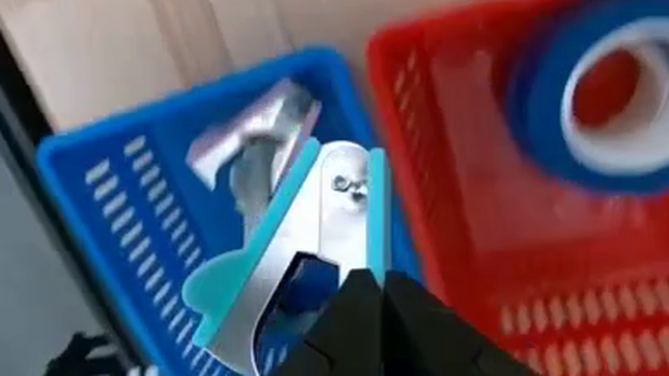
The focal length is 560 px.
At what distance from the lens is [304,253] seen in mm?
128

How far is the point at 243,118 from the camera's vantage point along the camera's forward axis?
0.712 ft

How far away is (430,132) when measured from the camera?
216 millimetres

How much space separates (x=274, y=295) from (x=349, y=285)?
0.038 m

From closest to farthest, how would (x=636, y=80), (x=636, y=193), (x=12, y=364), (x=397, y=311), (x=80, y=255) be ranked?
(x=397, y=311), (x=636, y=193), (x=636, y=80), (x=80, y=255), (x=12, y=364)

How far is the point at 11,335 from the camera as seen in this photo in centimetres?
151.0

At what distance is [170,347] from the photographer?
0.241 metres

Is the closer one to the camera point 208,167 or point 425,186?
point 425,186

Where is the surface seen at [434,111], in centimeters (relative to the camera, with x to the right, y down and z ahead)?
(3.9, -3.0, 22.4)

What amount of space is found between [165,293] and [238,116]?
0.276ft

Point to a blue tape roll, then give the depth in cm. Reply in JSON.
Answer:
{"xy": [636, 82], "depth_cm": 20.2}

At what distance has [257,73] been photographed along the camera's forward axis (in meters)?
0.175

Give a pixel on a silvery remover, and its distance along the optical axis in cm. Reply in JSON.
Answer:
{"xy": [245, 142], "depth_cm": 21.8}

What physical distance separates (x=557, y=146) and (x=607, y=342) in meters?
0.100

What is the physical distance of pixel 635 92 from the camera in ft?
0.669

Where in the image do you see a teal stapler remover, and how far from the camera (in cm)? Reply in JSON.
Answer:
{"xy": [295, 238], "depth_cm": 12.8}

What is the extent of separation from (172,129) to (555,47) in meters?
0.155

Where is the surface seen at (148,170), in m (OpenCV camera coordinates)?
(-0.080, -0.007, 0.240)

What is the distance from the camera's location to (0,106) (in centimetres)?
25.4

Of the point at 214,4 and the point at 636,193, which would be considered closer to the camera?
the point at 636,193
